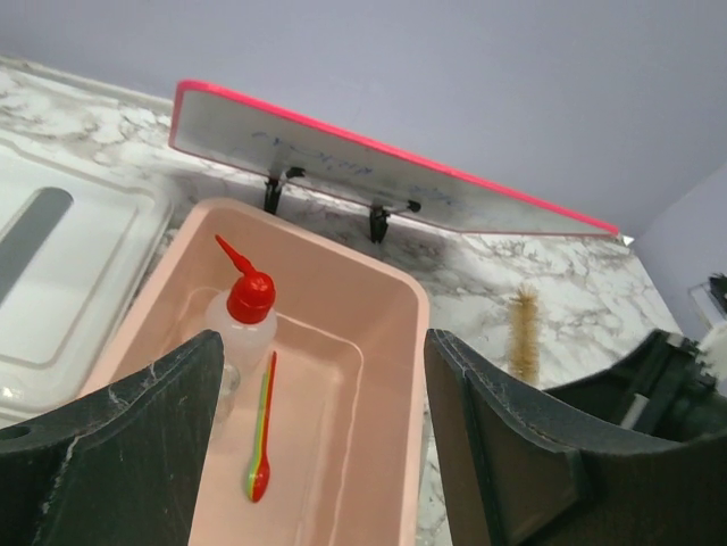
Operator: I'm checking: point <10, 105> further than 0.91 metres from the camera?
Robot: no
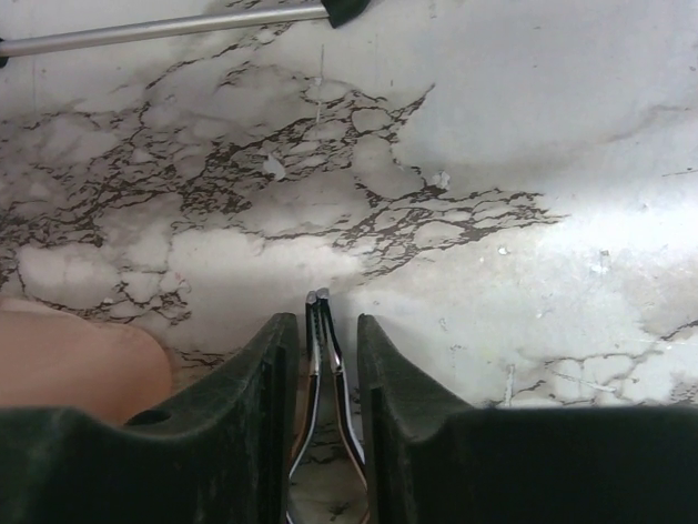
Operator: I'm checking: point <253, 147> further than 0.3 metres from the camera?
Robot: no
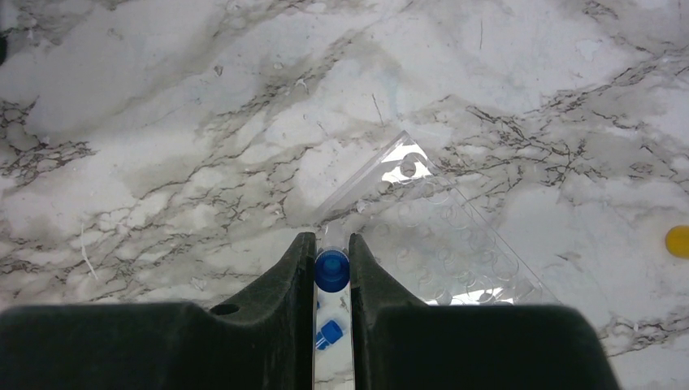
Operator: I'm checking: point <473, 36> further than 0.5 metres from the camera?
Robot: no
